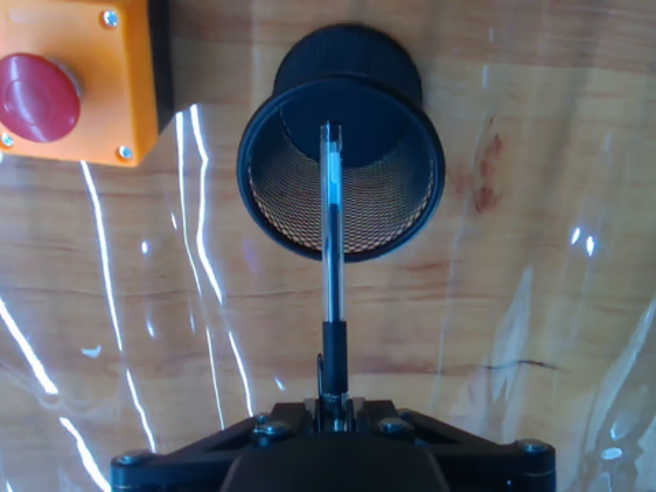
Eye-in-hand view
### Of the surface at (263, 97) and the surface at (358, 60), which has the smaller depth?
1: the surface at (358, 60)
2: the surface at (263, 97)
1

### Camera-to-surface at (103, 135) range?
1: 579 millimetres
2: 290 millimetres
2

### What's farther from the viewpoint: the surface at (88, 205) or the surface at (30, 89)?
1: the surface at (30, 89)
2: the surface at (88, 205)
2

